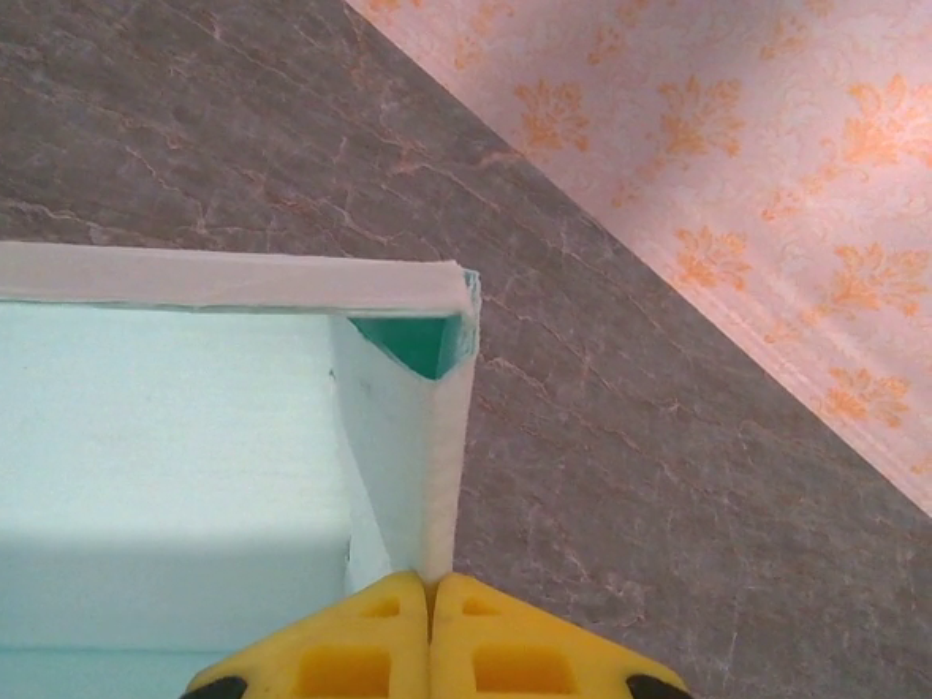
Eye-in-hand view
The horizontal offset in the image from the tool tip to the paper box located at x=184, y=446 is 2.3 inches left.
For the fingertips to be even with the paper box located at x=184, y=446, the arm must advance 2.1 inches.
